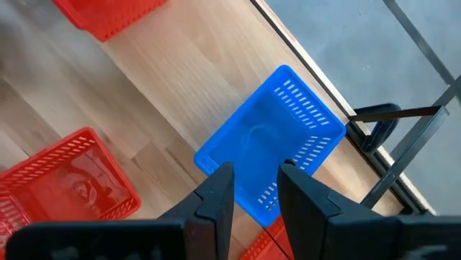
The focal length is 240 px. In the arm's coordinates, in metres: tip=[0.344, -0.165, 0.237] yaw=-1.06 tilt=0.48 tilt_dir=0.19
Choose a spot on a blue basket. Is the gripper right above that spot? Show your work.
Blue basket: at (284, 126)
Where the gripper would land: (214, 159)
Offset right in the image ≈ 0.094 m
Offset up in the image ≈ 0.046 m
Image right, in the arm's axes = (cos(yaw), sin(yaw)) = (cos(-1.06), sin(-1.06)) = (0.489, -0.872)
Image up, in the arm's axes = (-sin(yaw), cos(yaw)) = (0.872, 0.489)
Move = offset right × image right + offset up × image up = 0.094 × (0.489, -0.872) + 0.046 × (0.872, 0.489) = (0.086, -0.059) m
New position = tip + move = (0.344, -0.165) + (0.086, -0.059) = (0.430, -0.224) m
Distance to move = √(0.086² + (-0.059)²) = 0.104 m
Lined up (within 0.02 m)? 0.104 ≥ 0.02, so no
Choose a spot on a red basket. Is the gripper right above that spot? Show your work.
Red basket: at (68, 185)
Where the gripper would land: (214, 159)
Offset right in the image ≈ -0.194 m
Offset up in the image ≈ -0.035 m
Image right, in the arm's axes = (cos(yaw), sin(yaw)) = (cos(-1.06), sin(-1.06)) = (0.489, -0.872)
Image up, in the arm's axes = (-sin(yaw), cos(yaw)) = (0.872, 0.489)
Move = offset right × image right + offset up × image up = -0.194 × (0.489, -0.872) + (-0.035) × (0.872, 0.489) = (-0.125, 0.152) m
New position = tip + move = (0.344, -0.165) + (-0.125, 0.152) = (0.219, -0.013) m
Distance to move = √((-0.125)² + 0.152²) = 0.197 m
Lined up (within 0.02 m)? 0.197 ≥ 0.02, so no
